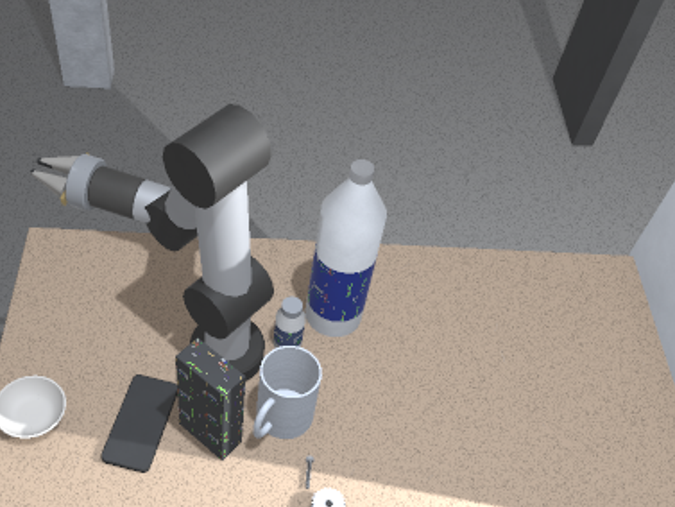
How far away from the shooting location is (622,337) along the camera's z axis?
133.5 centimetres

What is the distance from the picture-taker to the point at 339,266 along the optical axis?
114.1 cm

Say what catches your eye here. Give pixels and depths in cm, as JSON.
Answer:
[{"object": "box", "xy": [210, 398], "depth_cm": 100.9}, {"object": "bottle", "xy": [289, 323], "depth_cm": 118.3}, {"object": "phone", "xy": [140, 423], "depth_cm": 112.0}]

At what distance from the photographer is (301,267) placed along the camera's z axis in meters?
1.348

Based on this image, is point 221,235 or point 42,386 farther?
point 42,386

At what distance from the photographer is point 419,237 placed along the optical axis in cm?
255.5

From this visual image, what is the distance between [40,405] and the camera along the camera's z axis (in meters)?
1.122

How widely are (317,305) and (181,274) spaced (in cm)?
23.8

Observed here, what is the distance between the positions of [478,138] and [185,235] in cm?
182.4

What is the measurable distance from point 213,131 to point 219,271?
199 mm

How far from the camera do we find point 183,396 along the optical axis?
106.5 centimetres

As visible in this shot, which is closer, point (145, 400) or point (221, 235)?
point (221, 235)

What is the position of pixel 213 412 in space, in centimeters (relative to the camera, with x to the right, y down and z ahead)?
(-15.7, 20.1, 102.8)

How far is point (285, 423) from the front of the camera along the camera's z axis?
1.109 metres

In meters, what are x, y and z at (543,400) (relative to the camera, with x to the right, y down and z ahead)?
(0.300, 0.217, 1.240)

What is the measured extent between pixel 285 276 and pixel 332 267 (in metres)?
0.199

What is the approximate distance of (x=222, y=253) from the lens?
1006 millimetres
